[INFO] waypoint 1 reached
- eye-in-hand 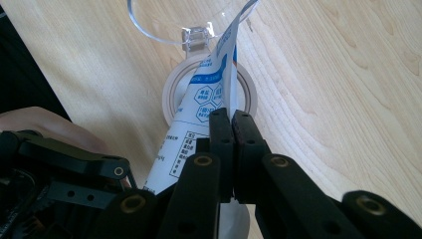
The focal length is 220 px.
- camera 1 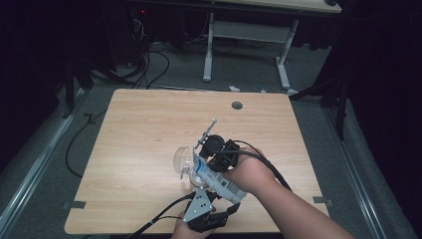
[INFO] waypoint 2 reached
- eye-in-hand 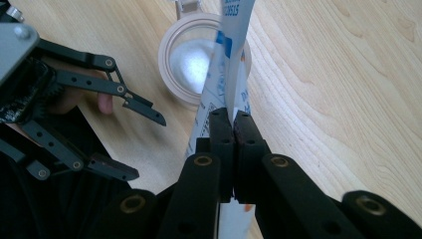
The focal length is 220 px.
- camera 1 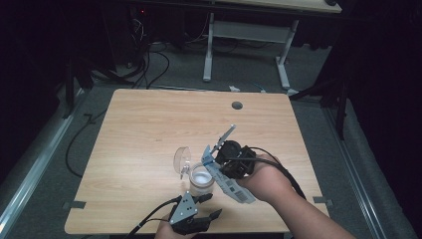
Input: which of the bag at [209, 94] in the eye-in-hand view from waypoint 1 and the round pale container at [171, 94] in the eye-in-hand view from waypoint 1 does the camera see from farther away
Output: the round pale container
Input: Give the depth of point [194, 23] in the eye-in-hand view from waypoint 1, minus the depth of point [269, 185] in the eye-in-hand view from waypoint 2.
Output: 203 millimeters
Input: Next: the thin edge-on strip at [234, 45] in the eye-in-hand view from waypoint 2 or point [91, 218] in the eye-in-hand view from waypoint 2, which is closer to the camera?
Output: the thin edge-on strip at [234, 45] in the eye-in-hand view from waypoint 2
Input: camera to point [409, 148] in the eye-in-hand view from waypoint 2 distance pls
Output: about 295 millimeters
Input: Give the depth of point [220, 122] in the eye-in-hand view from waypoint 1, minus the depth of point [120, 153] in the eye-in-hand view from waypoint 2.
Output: -164 millimeters
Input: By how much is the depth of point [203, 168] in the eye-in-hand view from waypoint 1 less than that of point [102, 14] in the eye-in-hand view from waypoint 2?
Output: 197 millimeters
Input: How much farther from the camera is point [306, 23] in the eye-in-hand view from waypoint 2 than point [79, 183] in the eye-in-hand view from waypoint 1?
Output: 164 millimeters
